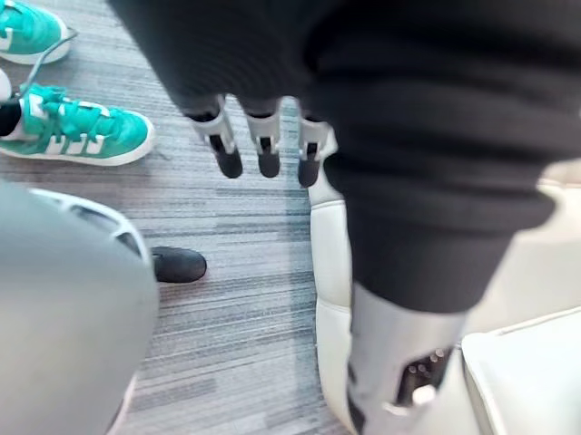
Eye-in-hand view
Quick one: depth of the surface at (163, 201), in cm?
52.6
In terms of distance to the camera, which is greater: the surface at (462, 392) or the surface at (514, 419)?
surface at (462, 392)
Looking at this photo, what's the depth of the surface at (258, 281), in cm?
57.8
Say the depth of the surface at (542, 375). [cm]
26.9
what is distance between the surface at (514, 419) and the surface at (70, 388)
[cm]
33.2
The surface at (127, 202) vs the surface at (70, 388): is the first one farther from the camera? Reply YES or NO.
YES
